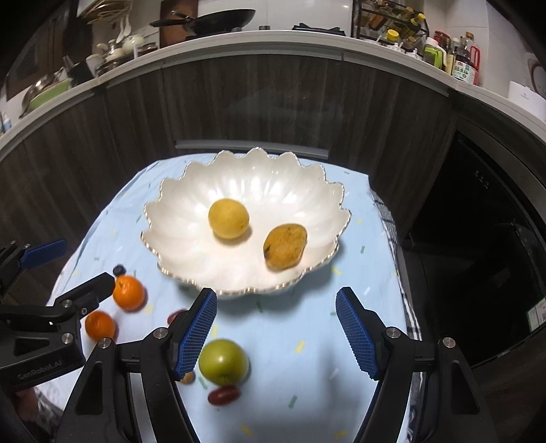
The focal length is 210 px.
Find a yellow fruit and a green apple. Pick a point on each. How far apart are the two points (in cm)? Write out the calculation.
Yellow fruit: pixel (228, 216), depth ≈ 26.4 cm
Green apple: pixel (222, 360), depth ≈ 15.4 cm
Gap in the image plane ≈ 13.3 cm
Depth gap = 26.4 - 15.4 = 11.0 cm
Straight-line distance = √(gap in the image plane² + depth gap²) = √(13.3² + 11.0²) = 17.3 cm
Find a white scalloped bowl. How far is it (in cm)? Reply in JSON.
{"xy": [279, 191], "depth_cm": 36.0}
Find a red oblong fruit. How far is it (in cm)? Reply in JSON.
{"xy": [226, 394], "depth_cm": 15.2}
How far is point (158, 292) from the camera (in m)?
0.238
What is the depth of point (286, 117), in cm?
57.8
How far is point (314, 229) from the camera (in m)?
0.296
